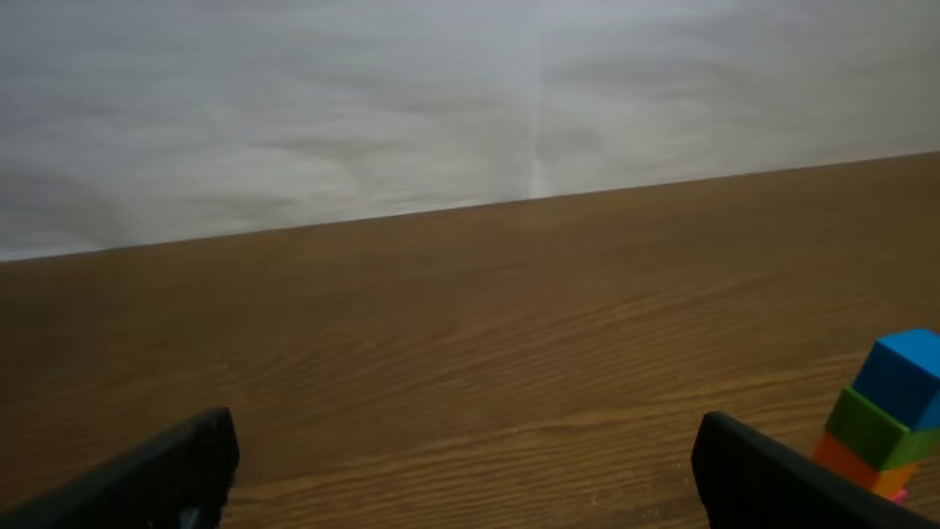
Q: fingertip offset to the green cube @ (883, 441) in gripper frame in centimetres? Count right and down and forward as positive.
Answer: 18.0, 8.7, 9.2
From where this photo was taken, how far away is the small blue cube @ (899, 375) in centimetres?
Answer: 20.2
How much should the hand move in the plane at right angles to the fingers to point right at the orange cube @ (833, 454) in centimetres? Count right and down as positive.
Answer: 17.6, 11.1
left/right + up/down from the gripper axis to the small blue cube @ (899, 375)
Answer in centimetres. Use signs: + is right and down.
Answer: 18.2, 5.8
